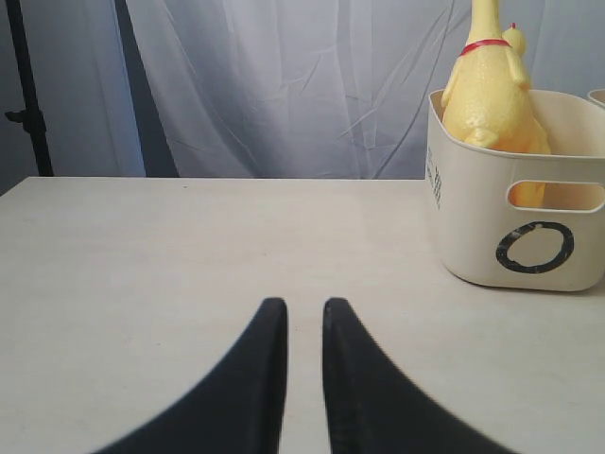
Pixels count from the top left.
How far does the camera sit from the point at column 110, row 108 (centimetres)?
~101.8 centimetres
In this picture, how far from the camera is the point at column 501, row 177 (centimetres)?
~39.8 centimetres
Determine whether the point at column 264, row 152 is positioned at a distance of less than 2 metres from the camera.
Yep
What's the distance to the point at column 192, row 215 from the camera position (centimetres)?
~60.1 centimetres
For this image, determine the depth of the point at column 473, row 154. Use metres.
~0.405 metres
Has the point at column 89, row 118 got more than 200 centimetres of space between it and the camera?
Nope
